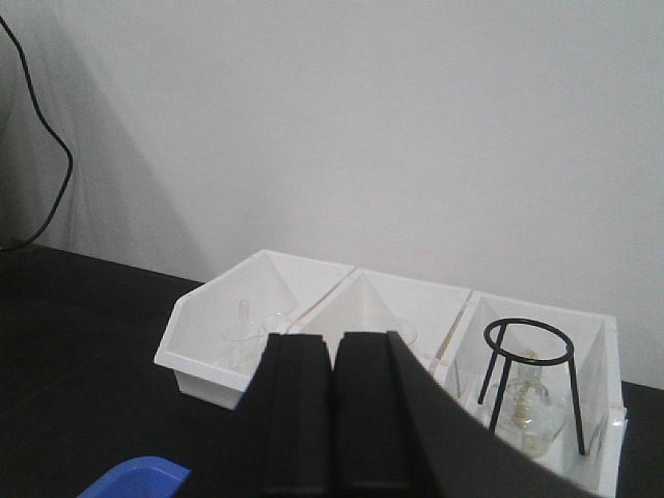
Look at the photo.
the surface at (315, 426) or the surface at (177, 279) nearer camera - the surface at (315, 426)
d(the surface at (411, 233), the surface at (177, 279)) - 459 mm
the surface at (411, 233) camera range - 714 mm
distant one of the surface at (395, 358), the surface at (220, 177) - the surface at (220, 177)
